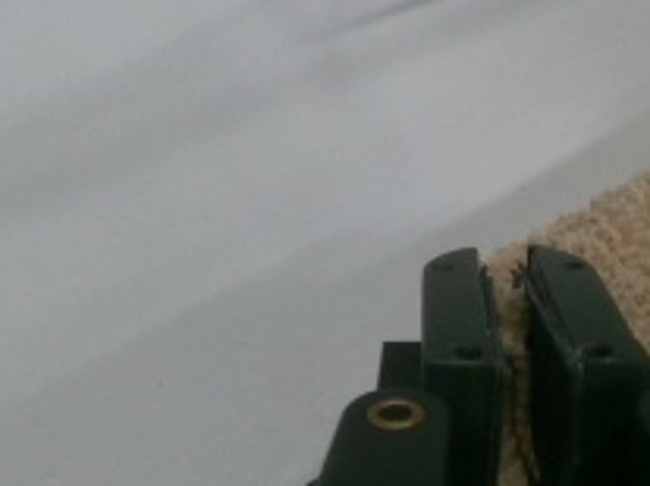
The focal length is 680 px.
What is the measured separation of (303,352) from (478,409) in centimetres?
6.5

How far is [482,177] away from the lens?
161mm

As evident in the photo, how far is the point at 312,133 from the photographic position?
16.5 cm

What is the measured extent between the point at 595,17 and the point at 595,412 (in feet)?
0.519

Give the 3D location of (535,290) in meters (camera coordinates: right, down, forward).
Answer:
(0.029, 0.007, 0.092)

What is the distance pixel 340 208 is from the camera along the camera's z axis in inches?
6.09

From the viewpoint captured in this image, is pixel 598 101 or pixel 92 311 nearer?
pixel 92 311

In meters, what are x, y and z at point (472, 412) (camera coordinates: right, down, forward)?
(0.017, 0.020, 0.077)

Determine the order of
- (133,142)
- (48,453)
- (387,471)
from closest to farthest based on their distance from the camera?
(387,471), (48,453), (133,142)

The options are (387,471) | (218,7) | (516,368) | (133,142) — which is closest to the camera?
(387,471)

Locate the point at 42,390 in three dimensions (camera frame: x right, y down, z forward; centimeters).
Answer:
(-5.0, 2.7, 13.2)

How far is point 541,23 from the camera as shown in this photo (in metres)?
0.190

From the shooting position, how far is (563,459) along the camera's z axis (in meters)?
0.074

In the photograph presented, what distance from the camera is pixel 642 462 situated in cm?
6.2

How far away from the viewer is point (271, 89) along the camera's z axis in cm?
17.0

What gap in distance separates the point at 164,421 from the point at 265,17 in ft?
0.349

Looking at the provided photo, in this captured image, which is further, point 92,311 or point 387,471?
point 92,311

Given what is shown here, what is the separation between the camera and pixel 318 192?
156 mm

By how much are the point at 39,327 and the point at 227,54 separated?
7.9cm

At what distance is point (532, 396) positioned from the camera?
8.8 cm

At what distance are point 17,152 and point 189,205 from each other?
3.8 centimetres

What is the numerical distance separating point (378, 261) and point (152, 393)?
2.06 inches

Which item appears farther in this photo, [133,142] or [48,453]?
[133,142]
